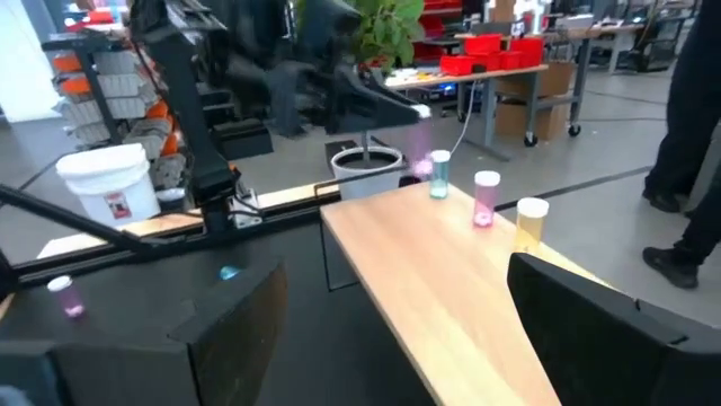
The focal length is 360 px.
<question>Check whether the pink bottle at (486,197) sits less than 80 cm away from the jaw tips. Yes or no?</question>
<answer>yes</answer>
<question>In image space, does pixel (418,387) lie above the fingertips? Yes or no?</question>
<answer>No.</answer>
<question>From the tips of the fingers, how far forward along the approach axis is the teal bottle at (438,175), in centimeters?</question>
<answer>It's 38 cm.</answer>
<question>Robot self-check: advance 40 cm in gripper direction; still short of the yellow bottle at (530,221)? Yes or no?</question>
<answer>no</answer>
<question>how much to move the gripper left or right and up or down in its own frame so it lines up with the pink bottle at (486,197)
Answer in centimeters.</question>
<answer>To line the gripper up with the pink bottle at (486,197) in its own frame, it should move 13 cm to the right and 8 cm down.</answer>
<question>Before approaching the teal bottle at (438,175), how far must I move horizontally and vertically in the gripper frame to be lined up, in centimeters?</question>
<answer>The alignment correction needed for the teal bottle at (438,175) in the gripper frame is 9 cm to the right and 8 cm down.</answer>
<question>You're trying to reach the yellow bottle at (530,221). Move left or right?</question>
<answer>For the yellow bottle at (530,221), it's right.</answer>
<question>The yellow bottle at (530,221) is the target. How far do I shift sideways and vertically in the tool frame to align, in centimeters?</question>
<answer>Shift 15 cm to the right and 8 cm down.</answer>
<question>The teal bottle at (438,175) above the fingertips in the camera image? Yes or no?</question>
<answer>Yes.</answer>
